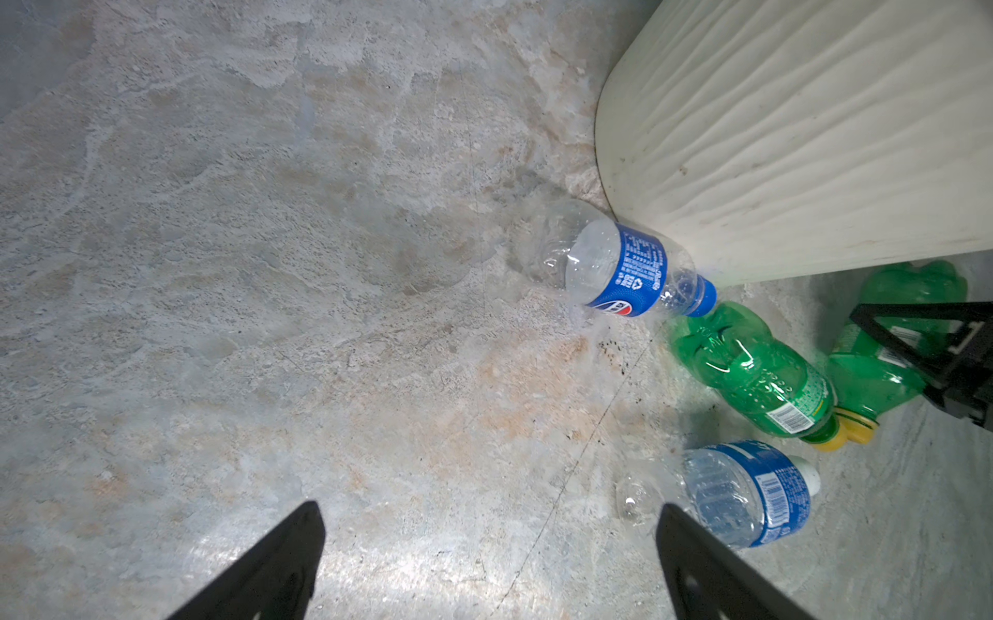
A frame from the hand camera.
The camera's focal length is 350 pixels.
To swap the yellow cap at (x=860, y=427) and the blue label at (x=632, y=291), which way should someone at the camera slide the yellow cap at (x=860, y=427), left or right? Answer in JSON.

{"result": "left"}

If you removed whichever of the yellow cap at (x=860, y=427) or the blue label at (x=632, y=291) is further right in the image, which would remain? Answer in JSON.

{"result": "the blue label"}

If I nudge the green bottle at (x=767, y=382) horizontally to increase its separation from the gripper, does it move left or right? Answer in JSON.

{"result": "right"}

